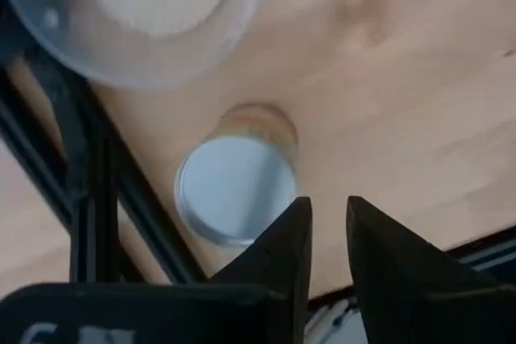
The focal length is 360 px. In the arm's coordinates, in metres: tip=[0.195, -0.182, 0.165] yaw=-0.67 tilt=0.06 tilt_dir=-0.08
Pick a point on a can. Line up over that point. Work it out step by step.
Can: pixel (235, 182)
Spot straight below the gripper: (295, 102)
Gap right in the picture ≈ -0.037 m
Gap up in the picture ≈ -0.026 m
Picture right, in the arm's axes = (cos(yaw), sin(yaw)) = (cos(-0.67), sin(-0.67)) = (0.784, -0.621)
Picture up, in the arm's axes = (-sin(yaw), cos(yaw)) = (0.621, 0.784)
Move = gap right × picture right + gap up × picture up = -0.037 × (0.784, -0.621) + (-0.026) × (0.621, 0.784) = (-0.045, 0.003) m
Goal = tip + move = (0.195, -0.182) + (-0.045, 0.003) = (0.150, -0.179) m
Distance to move = √((-0.045)² + 0.003²) = 0.045 m
Lined up already (within 0.02 m)? 0.045 ≥ 0.02, so no
